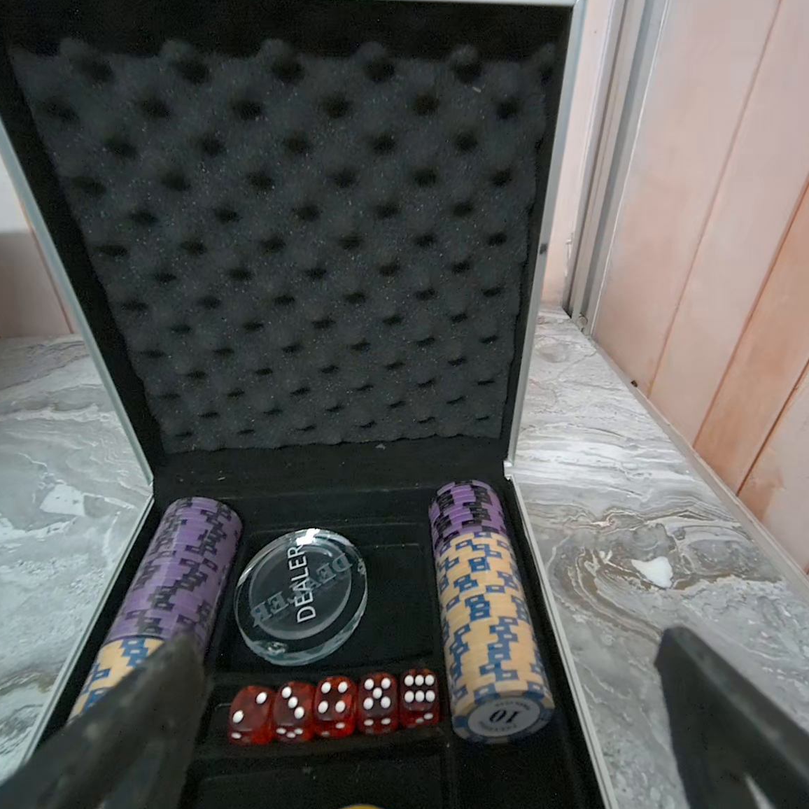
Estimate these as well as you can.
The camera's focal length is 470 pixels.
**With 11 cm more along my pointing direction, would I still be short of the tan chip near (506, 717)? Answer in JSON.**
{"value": false}

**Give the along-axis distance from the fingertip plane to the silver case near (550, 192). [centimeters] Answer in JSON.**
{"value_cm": 15.3}

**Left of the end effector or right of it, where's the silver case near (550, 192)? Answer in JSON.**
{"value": "right"}

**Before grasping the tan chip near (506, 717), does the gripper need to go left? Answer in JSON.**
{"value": false}

